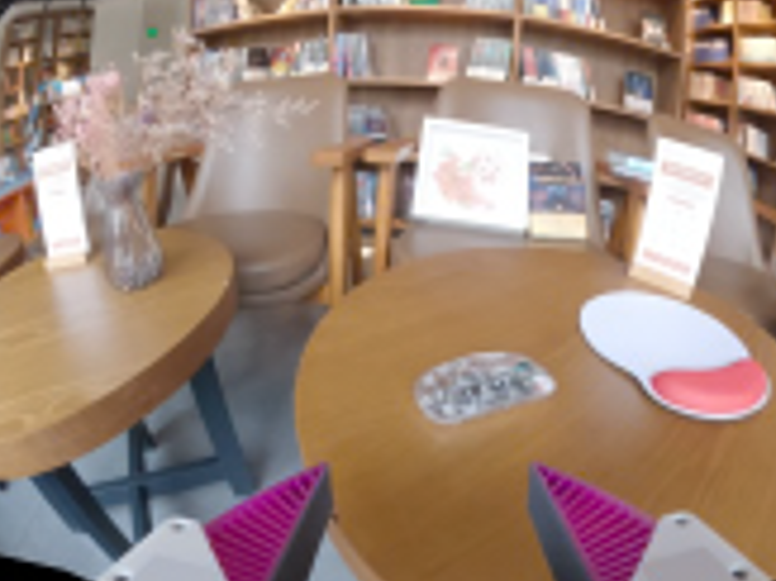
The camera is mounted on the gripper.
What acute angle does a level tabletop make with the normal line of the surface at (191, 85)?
18 deg

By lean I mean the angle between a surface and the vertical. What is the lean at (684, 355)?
84 deg

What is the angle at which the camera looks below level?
27 deg

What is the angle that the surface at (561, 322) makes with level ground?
0 deg

